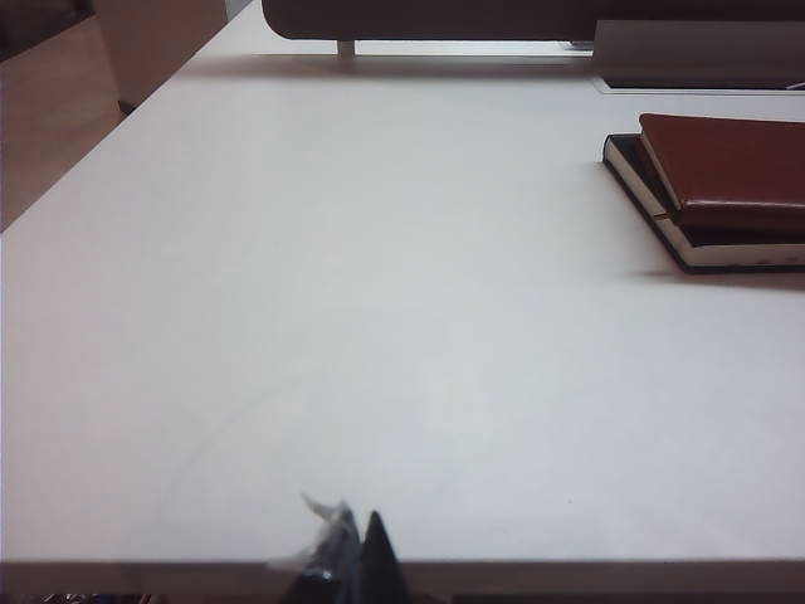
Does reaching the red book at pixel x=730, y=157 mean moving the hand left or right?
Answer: right
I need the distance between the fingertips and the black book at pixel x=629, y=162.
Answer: approx. 42.3 centimetres
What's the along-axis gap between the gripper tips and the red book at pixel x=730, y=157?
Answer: approx. 33.7 centimetres
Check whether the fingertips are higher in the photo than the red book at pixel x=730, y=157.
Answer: no
